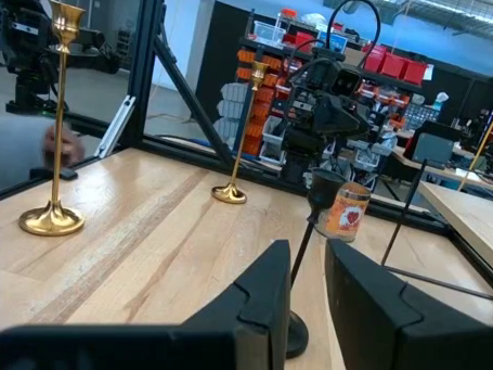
> Fingertips: closer than 9 cm to the black holder at (327,181)?
no
> By how much should the gripper move forward to bring its tips level with the gold stem at (62,54)? Reply in plain English.
Around 27.6 cm forward.
> From the gripper's perspective, how far above or below its aim is the gold stem at (62,54)? Reply in plain English.
Shift 6.4 cm up to line up.
> I need to line up with the gold stem at (62,54). How far sideways? Reply in plain English.
Should be 22.4 cm left.
